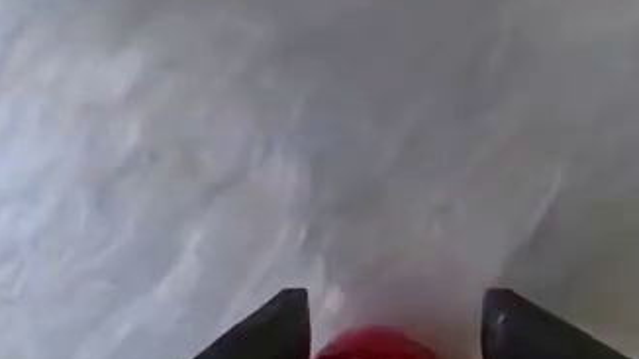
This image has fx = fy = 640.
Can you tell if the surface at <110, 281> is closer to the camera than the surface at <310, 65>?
No.
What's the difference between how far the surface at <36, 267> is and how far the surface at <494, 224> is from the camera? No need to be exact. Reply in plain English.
By about 3 centimetres.
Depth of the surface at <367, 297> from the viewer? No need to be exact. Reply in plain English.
Its depth is about 12 centimetres.
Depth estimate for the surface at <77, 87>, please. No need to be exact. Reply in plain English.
Roughly 13 centimetres.
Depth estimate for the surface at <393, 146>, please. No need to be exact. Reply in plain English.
11 centimetres.
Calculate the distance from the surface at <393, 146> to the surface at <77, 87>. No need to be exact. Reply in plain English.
It comes to 6 centimetres.
